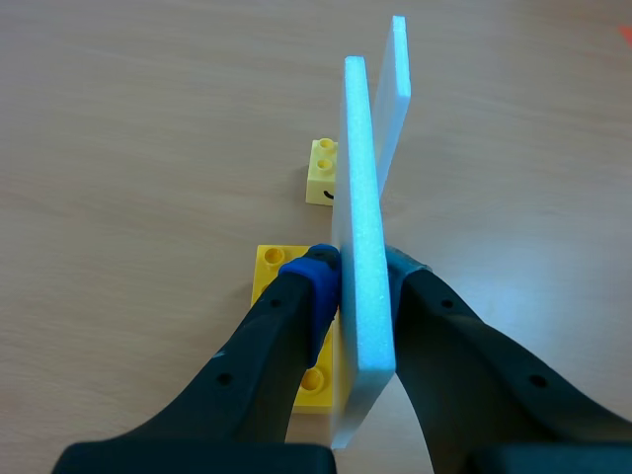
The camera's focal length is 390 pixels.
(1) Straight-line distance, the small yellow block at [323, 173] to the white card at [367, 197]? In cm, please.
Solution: 10.9
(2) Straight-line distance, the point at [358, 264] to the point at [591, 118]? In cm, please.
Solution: 29.1
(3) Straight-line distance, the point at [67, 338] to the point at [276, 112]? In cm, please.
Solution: 17.6
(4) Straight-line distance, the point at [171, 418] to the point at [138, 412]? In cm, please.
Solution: 11.1
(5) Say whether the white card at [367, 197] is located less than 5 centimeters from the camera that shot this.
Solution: No
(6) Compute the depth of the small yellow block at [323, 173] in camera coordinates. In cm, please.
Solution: 20.2
